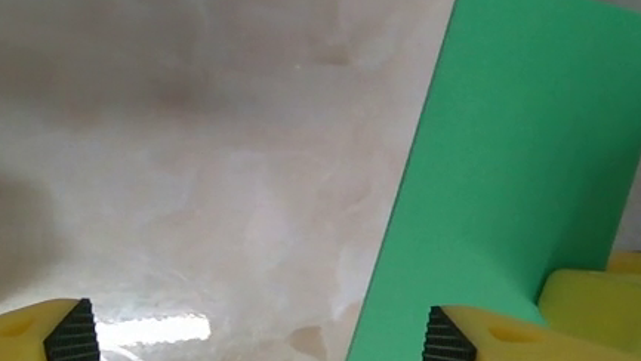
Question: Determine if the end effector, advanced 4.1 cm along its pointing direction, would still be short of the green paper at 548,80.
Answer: Yes.

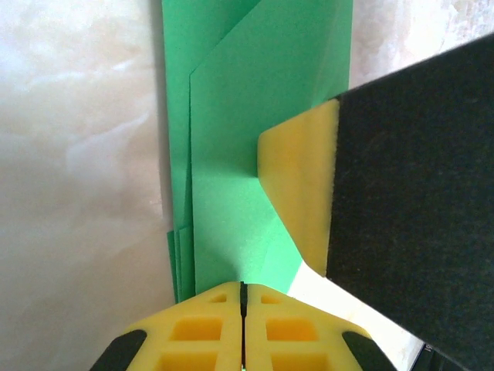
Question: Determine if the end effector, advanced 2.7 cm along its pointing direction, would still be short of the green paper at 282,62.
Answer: Yes.

